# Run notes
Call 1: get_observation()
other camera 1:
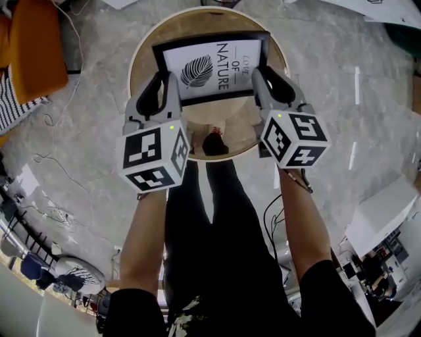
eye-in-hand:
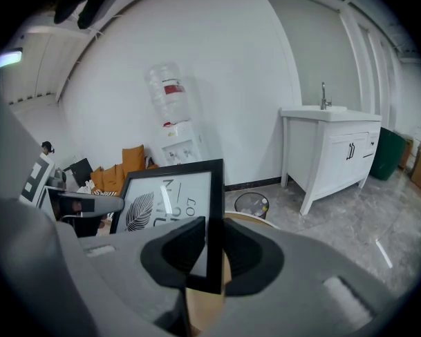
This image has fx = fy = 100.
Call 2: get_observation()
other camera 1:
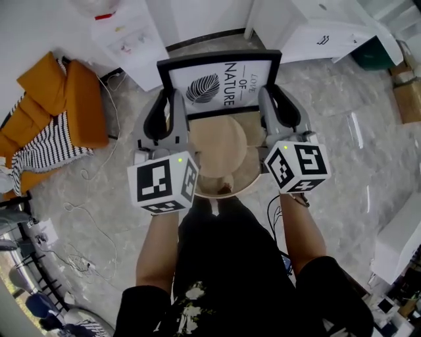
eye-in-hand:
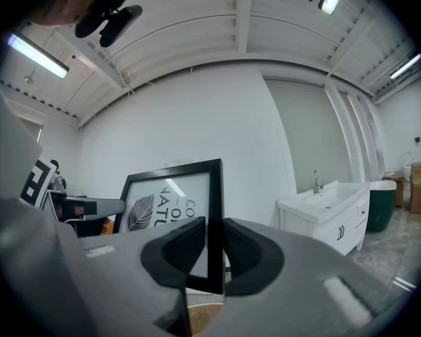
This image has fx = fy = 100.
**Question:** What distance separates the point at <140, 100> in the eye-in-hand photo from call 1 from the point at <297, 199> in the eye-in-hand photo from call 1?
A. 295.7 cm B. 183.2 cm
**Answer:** B.

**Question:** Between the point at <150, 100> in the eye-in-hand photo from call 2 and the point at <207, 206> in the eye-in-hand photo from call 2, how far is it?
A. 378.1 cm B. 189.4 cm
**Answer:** B.

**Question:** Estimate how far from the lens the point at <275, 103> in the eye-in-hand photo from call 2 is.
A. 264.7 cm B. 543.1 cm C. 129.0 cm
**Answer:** C.

